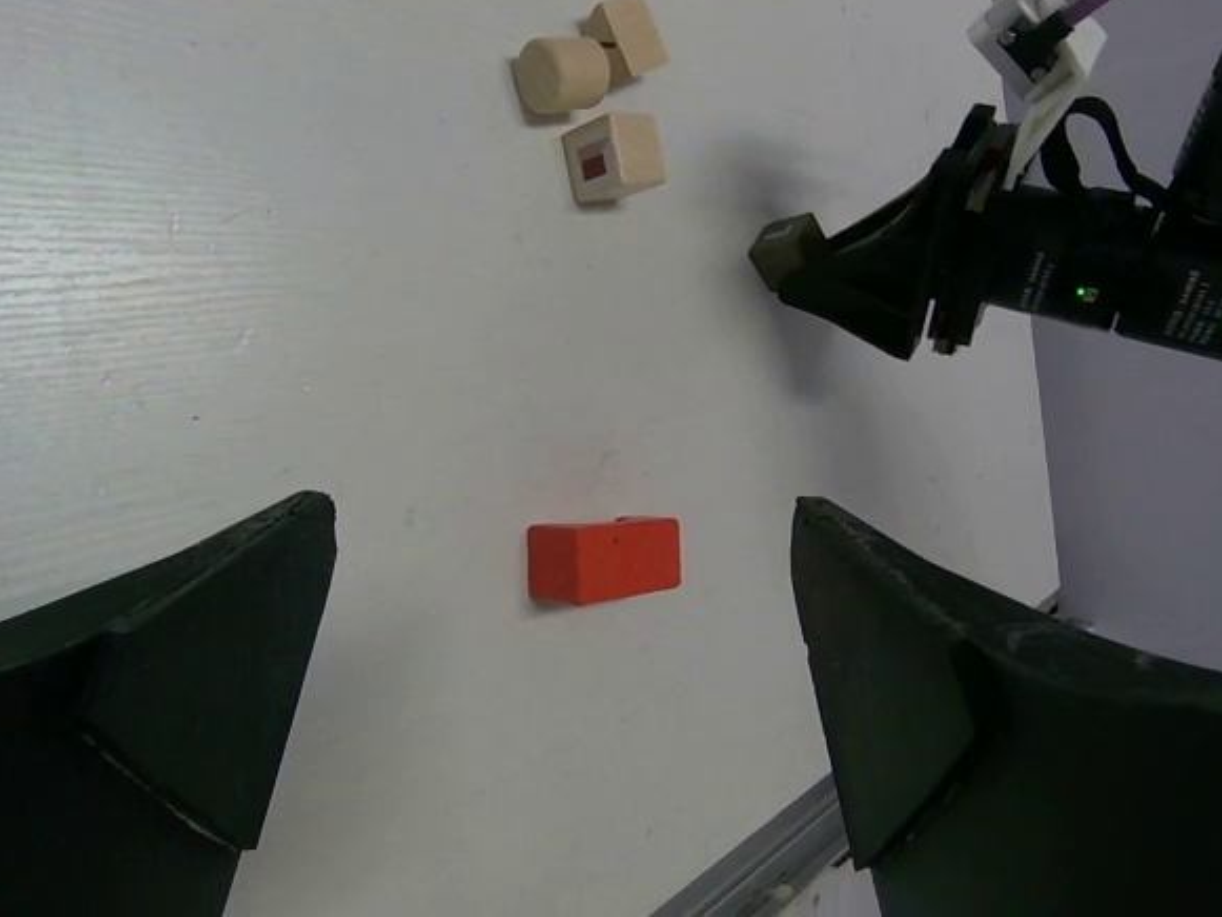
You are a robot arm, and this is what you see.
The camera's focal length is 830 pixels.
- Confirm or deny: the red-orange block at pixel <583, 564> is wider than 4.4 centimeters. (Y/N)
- N.
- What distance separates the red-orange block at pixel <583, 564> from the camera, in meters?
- It's roughly 0.316 meters from the lens.
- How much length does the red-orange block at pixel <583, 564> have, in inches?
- It's 2.6 inches long.
